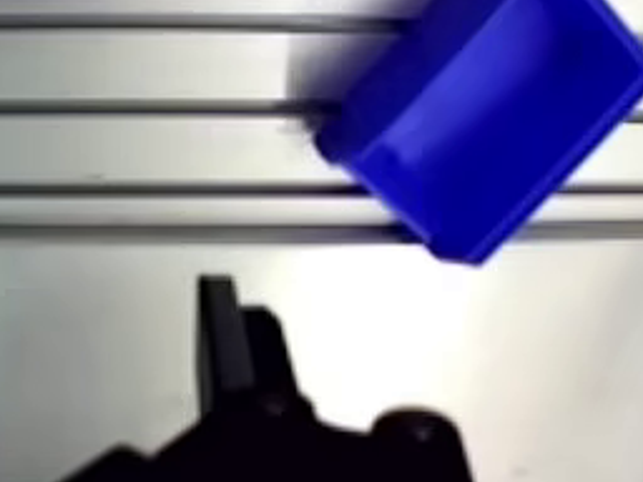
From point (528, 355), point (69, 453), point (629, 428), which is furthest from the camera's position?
point (629, 428)

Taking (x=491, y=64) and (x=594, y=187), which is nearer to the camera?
(x=491, y=64)

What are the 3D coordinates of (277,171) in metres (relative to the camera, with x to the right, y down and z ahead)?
(-0.026, -0.040, 0.563)

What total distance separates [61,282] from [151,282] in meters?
0.054

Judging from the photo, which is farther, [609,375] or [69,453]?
[609,375]

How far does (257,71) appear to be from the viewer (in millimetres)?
534

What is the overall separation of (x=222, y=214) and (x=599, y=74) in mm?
237

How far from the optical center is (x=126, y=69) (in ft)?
1.701

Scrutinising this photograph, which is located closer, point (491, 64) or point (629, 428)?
point (491, 64)

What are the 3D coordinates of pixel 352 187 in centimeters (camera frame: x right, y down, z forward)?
(1.9, -3.3, 58.7)

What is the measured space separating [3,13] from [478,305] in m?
0.346

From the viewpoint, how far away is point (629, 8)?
564 millimetres

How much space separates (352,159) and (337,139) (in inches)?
0.93

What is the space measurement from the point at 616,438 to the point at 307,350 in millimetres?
272

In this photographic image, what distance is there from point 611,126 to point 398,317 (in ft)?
0.607

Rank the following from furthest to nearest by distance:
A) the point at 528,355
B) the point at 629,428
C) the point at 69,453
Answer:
the point at 629,428, the point at 528,355, the point at 69,453

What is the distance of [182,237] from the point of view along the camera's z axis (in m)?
0.557

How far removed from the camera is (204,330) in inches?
5.84

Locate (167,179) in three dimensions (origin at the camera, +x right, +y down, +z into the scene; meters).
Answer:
(-0.089, -0.036, 0.552)

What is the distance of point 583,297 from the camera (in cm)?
64.1

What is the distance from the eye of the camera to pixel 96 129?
0.530 metres

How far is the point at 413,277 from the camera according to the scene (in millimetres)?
603

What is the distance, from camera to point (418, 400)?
0.649 m
